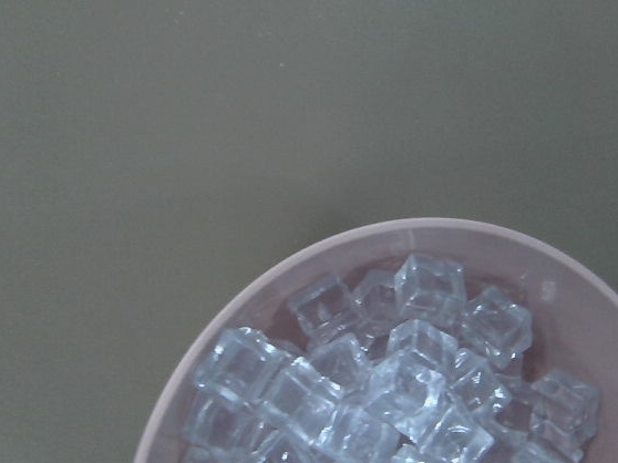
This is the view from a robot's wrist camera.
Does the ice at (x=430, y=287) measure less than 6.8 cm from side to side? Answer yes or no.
yes
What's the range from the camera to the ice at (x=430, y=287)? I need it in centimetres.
22 cm
